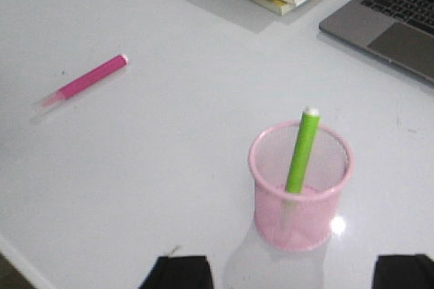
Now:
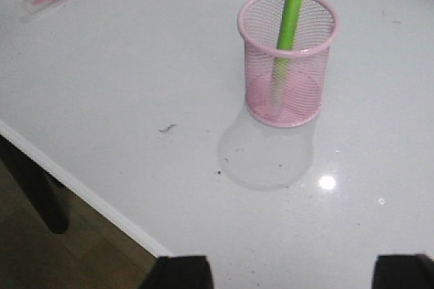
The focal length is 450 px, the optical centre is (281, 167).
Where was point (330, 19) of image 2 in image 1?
[344, 155]
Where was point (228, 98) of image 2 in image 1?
[236, 215]
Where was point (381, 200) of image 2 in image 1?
out of view
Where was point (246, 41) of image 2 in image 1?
[257, 181]
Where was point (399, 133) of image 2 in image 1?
hidden
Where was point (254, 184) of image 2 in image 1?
out of view
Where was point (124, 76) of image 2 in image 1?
[132, 187]
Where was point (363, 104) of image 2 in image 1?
[377, 226]
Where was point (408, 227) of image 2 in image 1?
out of view
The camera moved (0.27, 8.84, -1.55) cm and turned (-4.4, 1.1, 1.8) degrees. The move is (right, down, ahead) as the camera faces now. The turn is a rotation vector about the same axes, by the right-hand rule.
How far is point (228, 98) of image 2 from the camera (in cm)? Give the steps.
Same point in image 1: (236, 215)
Lens distortion: small
Corrected for the turn = (236, 215) rotated by (4.4, -1.1, -1.8) degrees = (229, 182)
Shift in y = 182 - 98 = 84 px
Pixels from centre = 182 - 167 = 15 px
Depth = (focal length * move down - pixels from centre * move ahead) / shift = (450 * 8.84 - 15 * (-1.55)) / 84 = (3978 - (-23.25)) / 84 = 4001.25 / 84 = 47.6 cm
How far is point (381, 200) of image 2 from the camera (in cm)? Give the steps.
Same point in image 1: out of view, so can't triangulate
Estimated depth: about 41.2 cm
